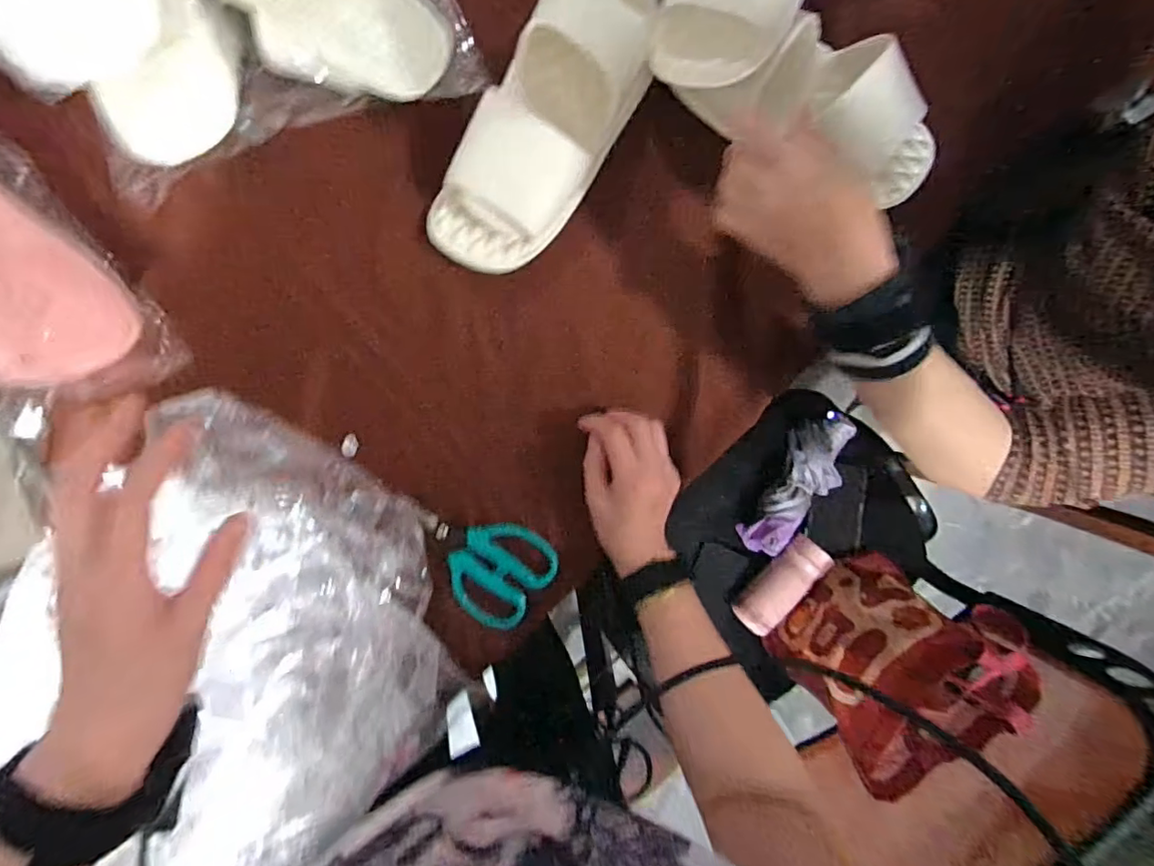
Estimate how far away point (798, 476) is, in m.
0.802
